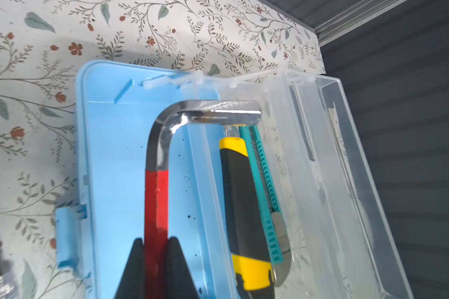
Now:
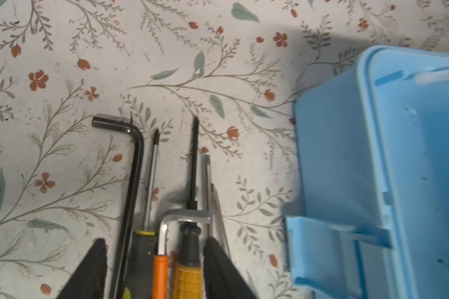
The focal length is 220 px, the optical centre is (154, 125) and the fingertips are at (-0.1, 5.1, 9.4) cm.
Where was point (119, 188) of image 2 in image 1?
out of view
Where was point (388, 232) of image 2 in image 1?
[85, 206]
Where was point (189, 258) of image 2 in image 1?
out of view
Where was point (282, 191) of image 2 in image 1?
[67, 180]
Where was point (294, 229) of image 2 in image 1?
[60, 218]
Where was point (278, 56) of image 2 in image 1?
[72, 63]
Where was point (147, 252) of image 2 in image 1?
out of view
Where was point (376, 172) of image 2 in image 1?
[80, 161]
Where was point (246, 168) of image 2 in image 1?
[31, 164]
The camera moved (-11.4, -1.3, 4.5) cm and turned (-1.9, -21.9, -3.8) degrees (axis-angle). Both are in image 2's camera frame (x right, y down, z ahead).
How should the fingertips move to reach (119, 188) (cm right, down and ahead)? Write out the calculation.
Same point in image 1: out of view, so can't triangulate
Depth ≈ 17.6 cm
Right of the camera ≈ -2.8 cm
Down from the camera ≈ 4.7 cm
From the fingertips = (right, down, depth) - fingertips = (-2.8, 4.7, 17.6) - (-0.1, 5.1, 9.4) = (-2.7, -0.4, 8.2) cm
Between the fingers? no
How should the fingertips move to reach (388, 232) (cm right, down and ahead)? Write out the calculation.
Same point in image 1: (85, 206)
Lens distortion: small
Corrected for the turn = (85, 206) rotated by (1.9, 21.9, 3.8) degrees = (167, 192)
Shift in x = 167 - 388 = -221 px
Pixels from centre = 167 - 154 = 13 px
Depth = (focal length * move right - pixels from centre * move ahead) / shift = (220 * (-11.4) - 13 * 4.5) / (-221) = (-2508 - 58.5) / (-221) = -2566.5 / (-221) = 11.6 cm
Right of the camera ≈ 12.4 cm
Down from the camera ≈ 5.3 cm
From the fingertips = (right, down, depth) - fingertips = (12.4, 5.3, 11.6) - (-0.1, 5.1, 9.4) = (12.5, 0.2, 2.2) cm
Between the fingers? no
